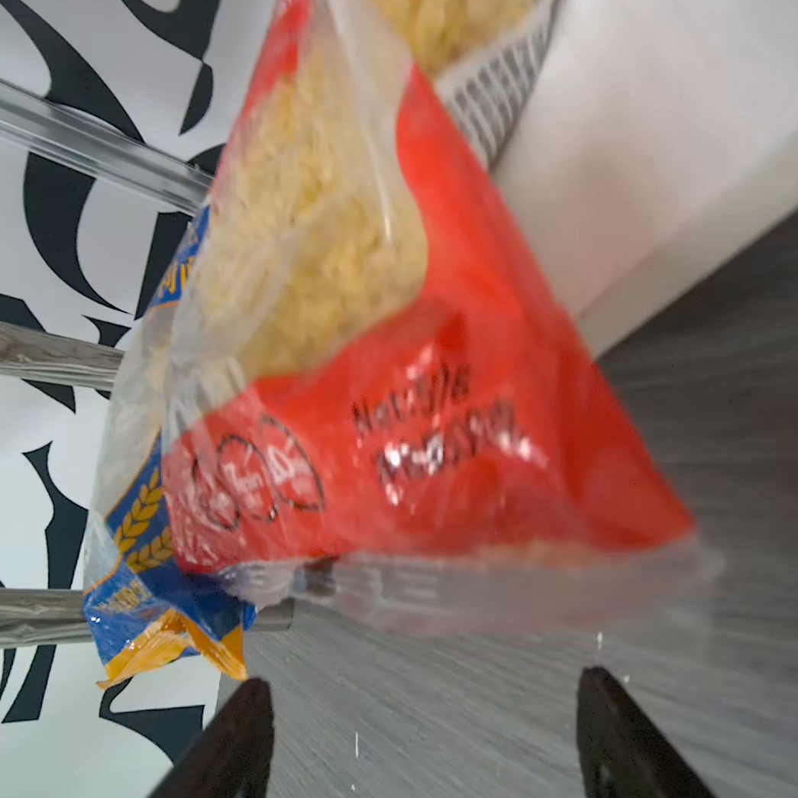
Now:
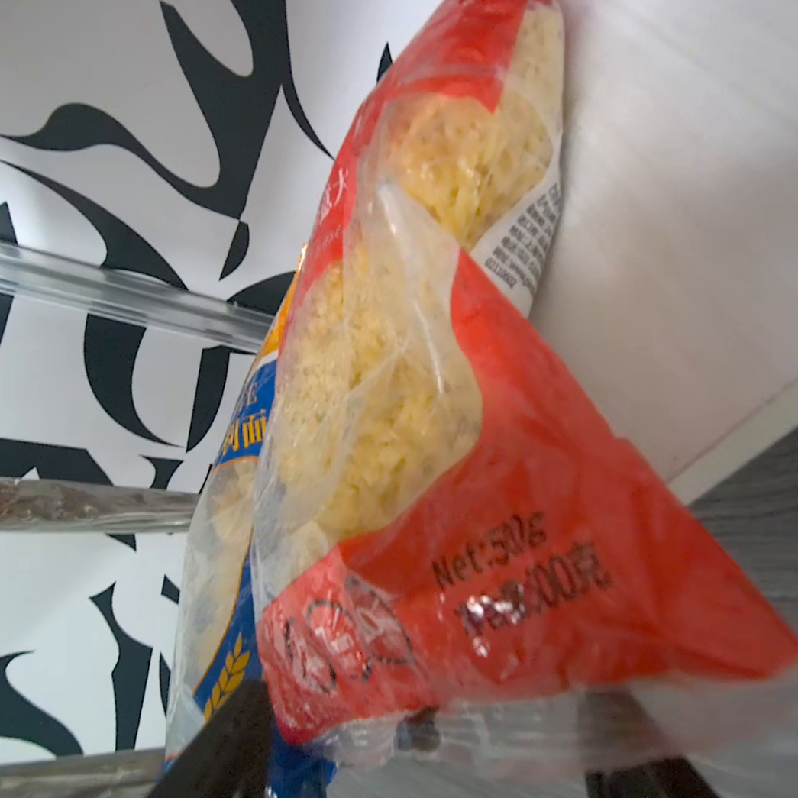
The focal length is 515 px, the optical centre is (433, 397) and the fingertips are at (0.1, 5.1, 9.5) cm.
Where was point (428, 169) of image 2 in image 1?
out of view
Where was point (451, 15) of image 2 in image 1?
out of view
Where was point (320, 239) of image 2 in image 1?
[270, 48]
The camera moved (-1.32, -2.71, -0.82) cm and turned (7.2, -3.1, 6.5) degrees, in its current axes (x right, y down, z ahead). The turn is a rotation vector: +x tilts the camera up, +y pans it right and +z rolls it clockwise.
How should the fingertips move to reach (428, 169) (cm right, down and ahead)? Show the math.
In image 1: out of view, so can't triangulate
Depth ≈ 12.9 cm
Right of the camera ≈ -0.1 cm
Down from the camera ≈ -5.3 cm
From the fingertips = (right, down, depth) − fingertips = (-0.1, -5.3, 12.9) − (0.1, 5.1, 9.5) = (-0.2, -10.4, 3.4) cm
Between the fingers? no
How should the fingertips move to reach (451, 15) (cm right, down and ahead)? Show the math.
In image 1: out of view, so can't triangulate
Depth ≈ 15.1 cm
Right of the camera ≈ 0.5 cm
Down from the camera ≈ -10.5 cm
From the fingertips = (right, down, depth) − fingertips = (0.5, -10.5, 15.1) − (0.1, 5.1, 9.5) = (0.4, -15.6, 5.6) cm
Between the fingers? no
